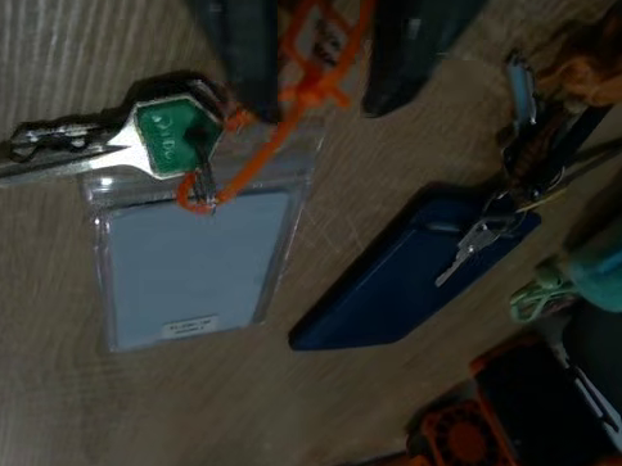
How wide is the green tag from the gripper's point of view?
1.9 centimetres.
